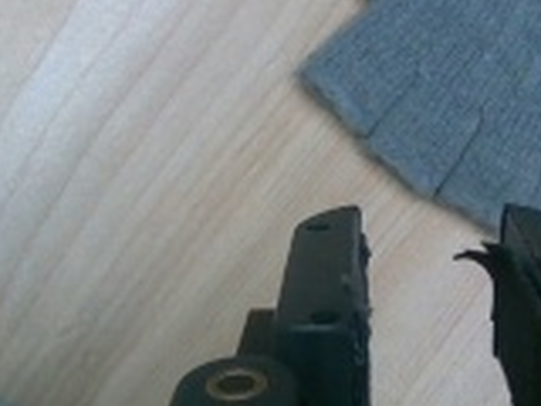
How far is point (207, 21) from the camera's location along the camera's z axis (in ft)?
0.692

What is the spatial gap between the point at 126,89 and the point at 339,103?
0.056m

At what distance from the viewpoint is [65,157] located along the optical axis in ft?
0.657

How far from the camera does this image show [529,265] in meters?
0.095

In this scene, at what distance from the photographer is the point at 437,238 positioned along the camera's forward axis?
19.9 centimetres

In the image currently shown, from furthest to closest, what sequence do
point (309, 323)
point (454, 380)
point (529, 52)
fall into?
point (529, 52)
point (454, 380)
point (309, 323)

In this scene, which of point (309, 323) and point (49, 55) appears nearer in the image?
point (309, 323)

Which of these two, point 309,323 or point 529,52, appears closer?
point 309,323

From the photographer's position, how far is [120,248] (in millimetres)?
195

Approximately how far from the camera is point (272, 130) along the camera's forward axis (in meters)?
0.205

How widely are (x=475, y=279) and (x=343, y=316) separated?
0.124 m

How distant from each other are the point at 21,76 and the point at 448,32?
0.377 ft

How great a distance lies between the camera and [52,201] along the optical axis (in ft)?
0.648

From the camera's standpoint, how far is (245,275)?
19.5cm

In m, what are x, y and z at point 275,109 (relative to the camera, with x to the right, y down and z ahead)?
(0.002, -0.025, 0.206)

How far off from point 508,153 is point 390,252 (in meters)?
0.044

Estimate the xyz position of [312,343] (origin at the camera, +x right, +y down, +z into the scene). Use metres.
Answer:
(0.005, 0.016, 0.081)

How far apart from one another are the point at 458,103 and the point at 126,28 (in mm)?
92

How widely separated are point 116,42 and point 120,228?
5.0 centimetres

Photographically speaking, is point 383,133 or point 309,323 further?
point 383,133

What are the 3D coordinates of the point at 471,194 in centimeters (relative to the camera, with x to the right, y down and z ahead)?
(5.6, -0.3, 20.0)

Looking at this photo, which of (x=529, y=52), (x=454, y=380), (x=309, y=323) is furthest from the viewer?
(x=529, y=52)

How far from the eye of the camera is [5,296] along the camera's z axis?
0.191 meters
